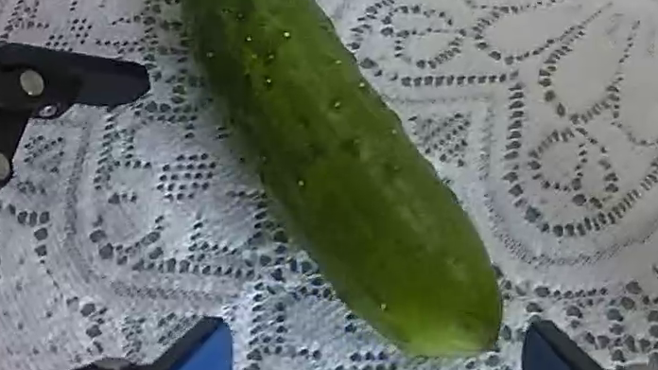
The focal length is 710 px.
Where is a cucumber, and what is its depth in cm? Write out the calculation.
Location: (328, 133)
Edges: (263, 186), (383, 100)
Span in the image = sqrt((383 - 263)^2 + (186 - 100)^2) = 148 px
True span: about 3.7 cm
Depth = focal length * true span / span in the image = 710 * 3.7 / 148 = 17.8 cm
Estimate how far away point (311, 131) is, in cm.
17.0
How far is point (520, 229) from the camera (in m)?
0.20
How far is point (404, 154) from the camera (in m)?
0.17
